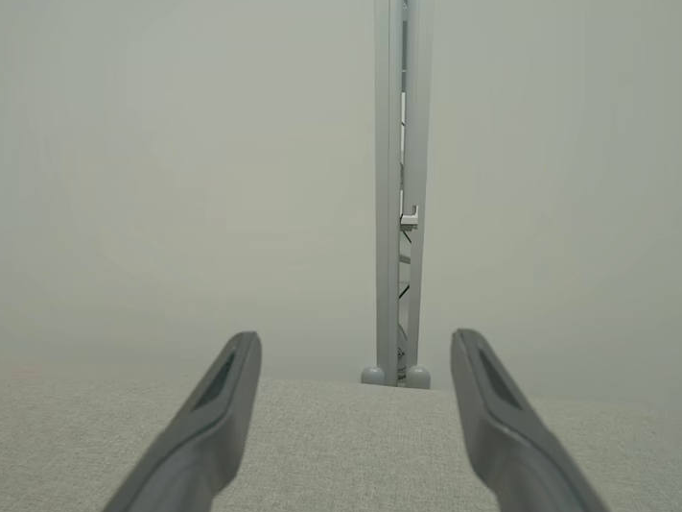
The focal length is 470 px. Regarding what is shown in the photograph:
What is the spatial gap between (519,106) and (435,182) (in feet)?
0.466

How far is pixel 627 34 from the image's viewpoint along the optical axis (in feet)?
1.924

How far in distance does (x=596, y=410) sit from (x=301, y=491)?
28.3 centimetres

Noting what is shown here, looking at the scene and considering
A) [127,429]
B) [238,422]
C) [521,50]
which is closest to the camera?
[238,422]

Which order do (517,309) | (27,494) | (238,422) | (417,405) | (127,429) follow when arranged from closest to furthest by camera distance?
(238,422), (27,494), (127,429), (417,405), (517,309)

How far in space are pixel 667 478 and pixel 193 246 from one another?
665mm

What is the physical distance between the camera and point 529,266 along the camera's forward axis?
67.4 centimetres

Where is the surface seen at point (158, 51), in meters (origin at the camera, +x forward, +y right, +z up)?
(0.695, -0.257, 0.287)

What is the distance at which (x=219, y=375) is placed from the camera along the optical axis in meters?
0.090

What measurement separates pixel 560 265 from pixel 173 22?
63.8cm

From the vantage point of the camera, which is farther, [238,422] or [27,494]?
[27,494]

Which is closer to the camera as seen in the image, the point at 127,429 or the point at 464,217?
the point at 127,429

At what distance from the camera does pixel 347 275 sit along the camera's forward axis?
720 mm

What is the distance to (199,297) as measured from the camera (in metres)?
0.773

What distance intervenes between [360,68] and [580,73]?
28.0 cm

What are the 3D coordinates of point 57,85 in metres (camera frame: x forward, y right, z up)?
(0.734, -0.426, 0.254)

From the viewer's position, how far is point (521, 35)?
0.611 metres

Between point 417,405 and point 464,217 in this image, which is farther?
point 464,217

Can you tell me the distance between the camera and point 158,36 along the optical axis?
2.261ft

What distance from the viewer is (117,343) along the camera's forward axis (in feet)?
2.704

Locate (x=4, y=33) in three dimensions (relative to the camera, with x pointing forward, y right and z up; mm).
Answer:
(727, -501, 330)

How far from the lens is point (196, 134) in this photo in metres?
0.713

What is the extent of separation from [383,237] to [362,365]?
212mm
